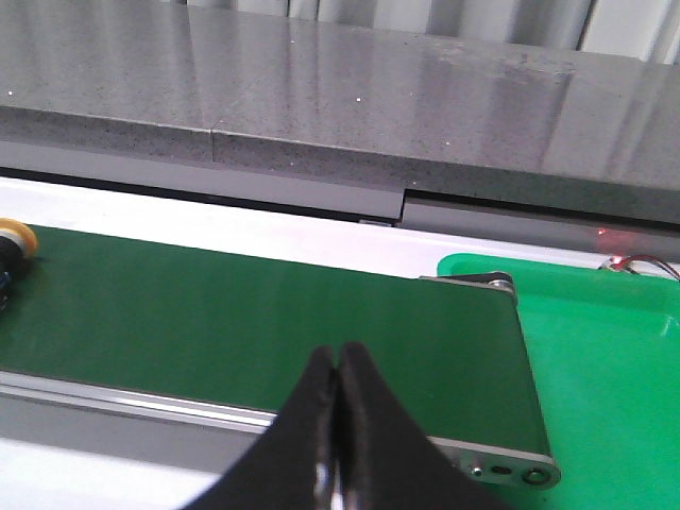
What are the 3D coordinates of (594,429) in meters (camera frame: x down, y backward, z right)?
(0.143, -0.403, 0.197)

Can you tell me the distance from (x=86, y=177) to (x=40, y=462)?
380 millimetres

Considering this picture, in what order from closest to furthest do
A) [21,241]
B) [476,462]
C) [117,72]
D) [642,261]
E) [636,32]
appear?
[476,462] → [21,241] → [642,261] → [117,72] → [636,32]

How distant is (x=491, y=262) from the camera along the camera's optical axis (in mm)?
518

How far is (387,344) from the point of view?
0.364 meters

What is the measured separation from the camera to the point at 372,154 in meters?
0.569

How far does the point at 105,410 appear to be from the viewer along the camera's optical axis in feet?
1.059

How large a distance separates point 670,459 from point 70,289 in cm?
45.5

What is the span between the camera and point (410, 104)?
27.75 inches

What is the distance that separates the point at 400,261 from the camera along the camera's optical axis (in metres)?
0.562

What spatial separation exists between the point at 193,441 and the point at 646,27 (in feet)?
3.612

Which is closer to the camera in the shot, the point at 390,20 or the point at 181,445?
the point at 181,445

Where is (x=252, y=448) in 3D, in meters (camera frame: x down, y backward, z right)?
(0.029, -0.074, -0.012)

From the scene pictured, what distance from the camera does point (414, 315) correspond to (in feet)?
1.288

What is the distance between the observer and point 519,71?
888 mm

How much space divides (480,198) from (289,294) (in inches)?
11.39

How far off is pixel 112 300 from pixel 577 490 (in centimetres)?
34.9

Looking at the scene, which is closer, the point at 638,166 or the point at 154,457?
the point at 154,457

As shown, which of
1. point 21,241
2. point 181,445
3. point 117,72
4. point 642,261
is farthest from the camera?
point 117,72

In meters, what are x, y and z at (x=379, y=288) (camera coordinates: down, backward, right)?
(0.036, -0.415, 0.034)

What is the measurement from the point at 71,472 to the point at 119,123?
37.3 centimetres

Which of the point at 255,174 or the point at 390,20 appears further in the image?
the point at 390,20

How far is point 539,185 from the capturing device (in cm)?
56.7
